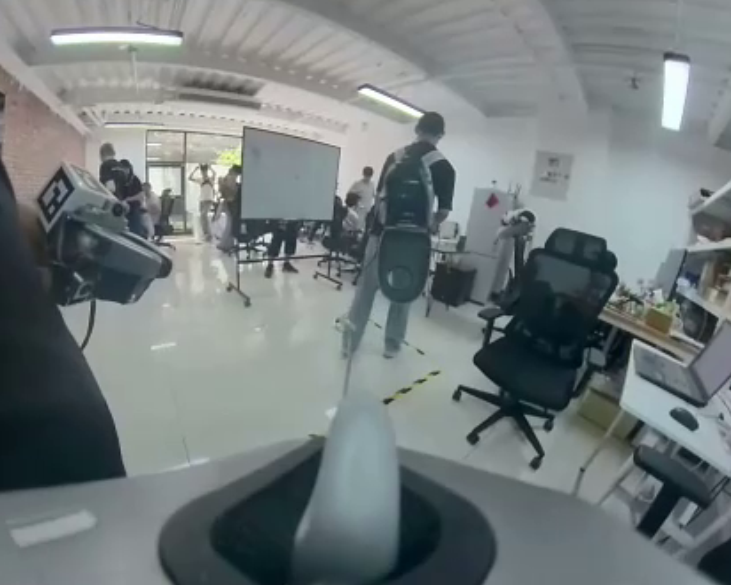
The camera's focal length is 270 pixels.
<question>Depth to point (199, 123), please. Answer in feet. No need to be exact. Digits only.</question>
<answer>16</answer>
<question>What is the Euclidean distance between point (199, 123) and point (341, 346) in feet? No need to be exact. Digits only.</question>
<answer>21</answer>
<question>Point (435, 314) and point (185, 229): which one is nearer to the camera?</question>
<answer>point (435, 314)</answer>
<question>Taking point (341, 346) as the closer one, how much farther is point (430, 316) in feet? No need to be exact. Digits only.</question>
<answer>3</answer>
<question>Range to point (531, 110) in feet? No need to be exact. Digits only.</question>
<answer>10</answer>
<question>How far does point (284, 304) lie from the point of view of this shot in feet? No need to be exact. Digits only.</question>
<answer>9</answer>
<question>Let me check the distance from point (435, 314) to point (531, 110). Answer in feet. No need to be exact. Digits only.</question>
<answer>10</answer>
